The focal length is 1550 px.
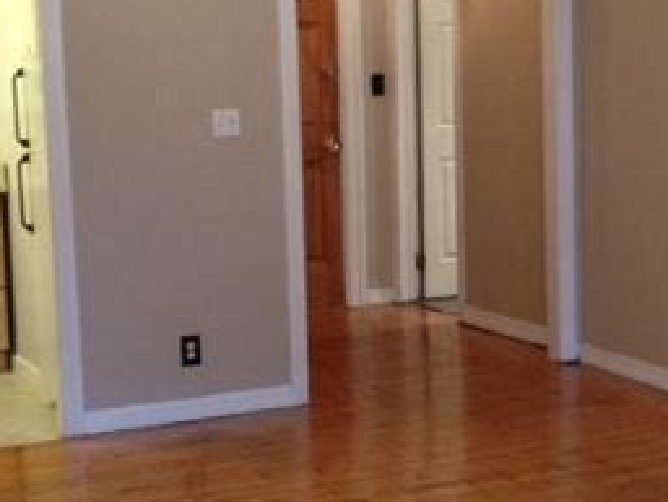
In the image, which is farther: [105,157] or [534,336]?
[534,336]

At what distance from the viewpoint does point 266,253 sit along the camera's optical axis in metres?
6.20

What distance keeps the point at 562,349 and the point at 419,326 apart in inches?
47.7

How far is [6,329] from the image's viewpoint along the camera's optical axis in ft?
23.4

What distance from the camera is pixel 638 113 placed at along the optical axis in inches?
249

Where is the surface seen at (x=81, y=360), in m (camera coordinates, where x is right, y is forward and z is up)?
(-0.94, 5.96, -0.41)

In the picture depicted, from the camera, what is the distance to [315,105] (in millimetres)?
8617

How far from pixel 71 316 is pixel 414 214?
10.0 feet

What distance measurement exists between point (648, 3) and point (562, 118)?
71 cm

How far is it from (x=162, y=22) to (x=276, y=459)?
5.56ft

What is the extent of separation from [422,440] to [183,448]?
878 mm

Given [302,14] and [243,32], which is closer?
[243,32]

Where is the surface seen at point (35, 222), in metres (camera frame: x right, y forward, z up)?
(-1.20, 6.42, 0.12)

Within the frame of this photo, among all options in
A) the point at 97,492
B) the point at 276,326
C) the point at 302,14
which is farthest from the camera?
the point at 302,14

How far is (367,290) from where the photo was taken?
864cm

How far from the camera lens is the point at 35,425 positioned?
6235mm

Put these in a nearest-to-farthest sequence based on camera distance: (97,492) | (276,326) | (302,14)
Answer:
(97,492) → (276,326) → (302,14)

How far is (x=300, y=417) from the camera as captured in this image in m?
6.18

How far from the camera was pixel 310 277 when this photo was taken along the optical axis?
28.9ft

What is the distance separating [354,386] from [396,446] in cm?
101

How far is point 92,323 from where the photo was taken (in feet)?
19.6

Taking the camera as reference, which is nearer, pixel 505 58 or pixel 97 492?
pixel 97 492

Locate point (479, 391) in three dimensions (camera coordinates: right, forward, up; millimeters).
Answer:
(610, 6483, -588)
